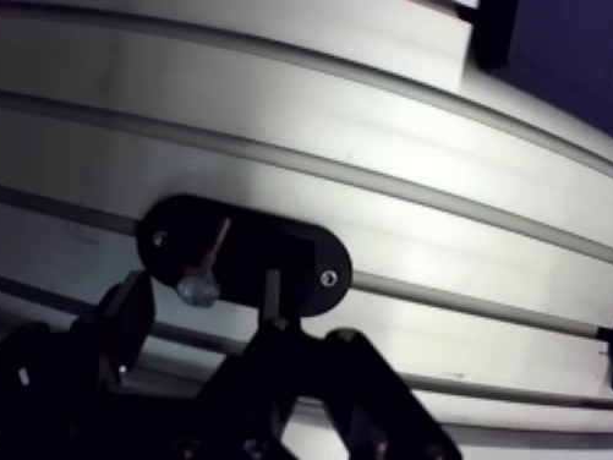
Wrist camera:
Prompt: Judging from the image, how far is the spot at pixel (6,192) from the spot at pixel (505,80), in millimetres? Reply in plain English.
Response: The spot at pixel (6,192) and the spot at pixel (505,80) are 269 millimeters apart.

Prompt: I want the one farther from the camera, the spot at pixel (592,355) or the spot at pixel (260,136). Reply in plain English.
Response: As for the spot at pixel (592,355) and the spot at pixel (260,136), the farther away is the spot at pixel (592,355).

Prompt: How far from the camera would you say the spot at pixel (311,100) is, in millimetres? Reply in plain English.
Response: The spot at pixel (311,100) sits 217 millimeters from the camera.

Prompt: how far away is the spot at pixel (6,192) from the camera in this shot
I need it in millimetres. Reply in plain English.
Response: The estimated depth of the spot at pixel (6,192) from the camera is 215 millimeters.

Prompt: Depth reading at the spot at pixel (67,63), in millimetres? Reply in plain English.
Response: From the viewpoint of this photo, the spot at pixel (67,63) is 202 millimeters away.

Prompt: Give me the direct distance from the spot at pixel (592,355) to the spot at pixel (542,305). I need it in millimetres. Reply in plain English.
Response: The spot at pixel (592,355) and the spot at pixel (542,305) sit about 64 millimeters from each other.

Prompt: distance camera the spot at pixel (505,80)
I need it in millimetres. Reply in plain English.
Response: From where the picture was taken, the spot at pixel (505,80) is about 217 millimeters away.

